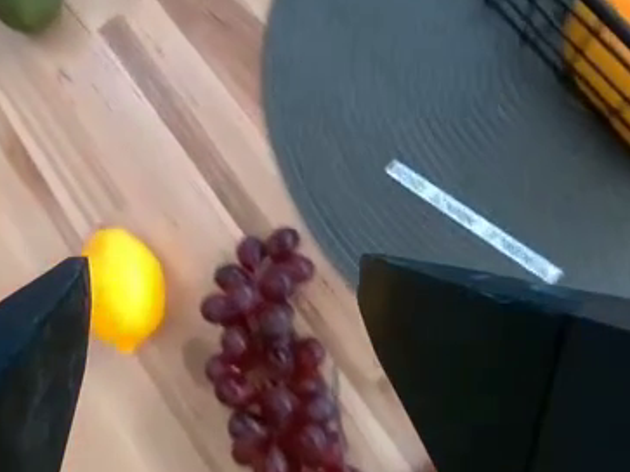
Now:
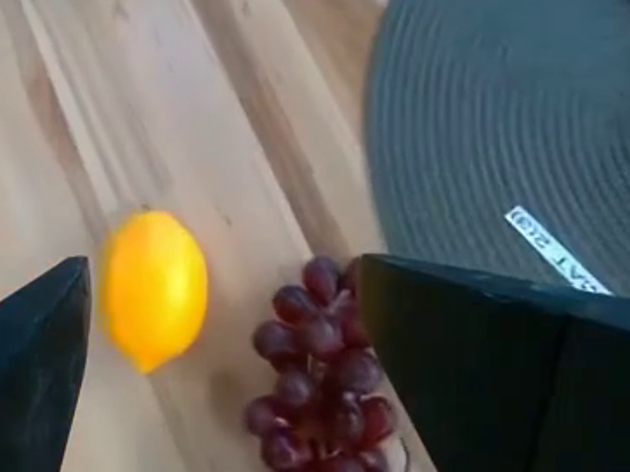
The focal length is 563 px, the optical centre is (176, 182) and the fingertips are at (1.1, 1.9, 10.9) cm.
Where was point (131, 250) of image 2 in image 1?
[95, 262]
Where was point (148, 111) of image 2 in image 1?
[99, 150]
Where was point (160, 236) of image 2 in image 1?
[117, 246]
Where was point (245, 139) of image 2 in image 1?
[177, 156]
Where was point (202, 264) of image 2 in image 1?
[156, 261]
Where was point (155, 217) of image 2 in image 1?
[111, 232]
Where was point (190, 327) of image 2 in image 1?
[155, 311]
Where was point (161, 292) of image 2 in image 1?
[121, 289]
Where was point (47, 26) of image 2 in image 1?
[11, 100]
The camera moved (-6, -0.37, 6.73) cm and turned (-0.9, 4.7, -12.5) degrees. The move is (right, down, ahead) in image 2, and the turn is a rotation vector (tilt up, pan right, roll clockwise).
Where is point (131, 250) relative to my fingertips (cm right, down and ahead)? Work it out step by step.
Match in image 1: (95, 262)
Lens distortion: small
Corrected for the turn = (95, 262) rotated by (0.9, -4.7, 12.5) degrees = (33, 230)
Shift in x = 33 - 131 = -98 px
Pixels from centre = 33 - 176 = -143 px
Depth = (focal length * move right - pixels from centre * move ahead) / shift = (563 * (-6) - (-143) * 6.73) / (-98) = (-3378 - (-962.39)) / (-98) = -2415.61 / (-98) = 24.6 cm
Right of the camera = (x - centre x) * depth / focal length = (131 - 176) * 24.6 / 563 = -2.0 cm
Down from the camera = (y - centre y) * depth / focal length = (250 - 182) * 24.6 / 563 = 3.0 cm
From the fingertips = (right, down, depth) - fingertips = (-2.0, 3.0, 24.6) - (1.1, 1.9, 10.9) = (-3.1, 1.1, 13.7) cm
Would the fingertips close on that exact spot? no
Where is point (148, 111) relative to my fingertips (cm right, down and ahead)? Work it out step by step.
Match in image 1: (99, 150)
Lens distortion: small
Corrected for the turn = (99, 150) rotated by (0.9, -4.7, 12.5) degrees = (61, 119)
Shift in x = 61 - 148 = -87 px
Pixels from centre = 61 - 176 = -115 px
Depth = (focal length * move right - pixels from centre * move ahead) / shift = (563 * (-6) - (-115) * 6.73) / (-87) = (-3378 - (-773.95)) / (-87) = -2604.05 / (-87) = 29.9 cm
Right of the camera = (x - centre x) * depth / focal length = (148 - 176) * 29.9 / 563 = -1.5 cm
Down from the camera = (y - centre y) * depth / focal length = (111 - 182) * 29.9 / 563 = -3.8 cm
From the fingertips = (right, down, depth) - fingertips = (-1.5, -3.8, 29.9) - (1.1, 1.9, 10.9) = (-2.6, -5.7, 19.0) cm
Would the fingertips close on that exact spot? no
